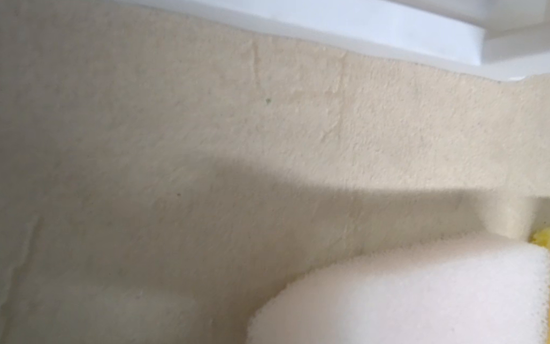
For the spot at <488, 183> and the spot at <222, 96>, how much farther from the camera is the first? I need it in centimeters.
Approximately 3.3 cm.

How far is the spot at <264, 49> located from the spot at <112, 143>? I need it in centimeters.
Estimated: 4.4 cm.

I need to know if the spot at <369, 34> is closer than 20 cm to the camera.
yes

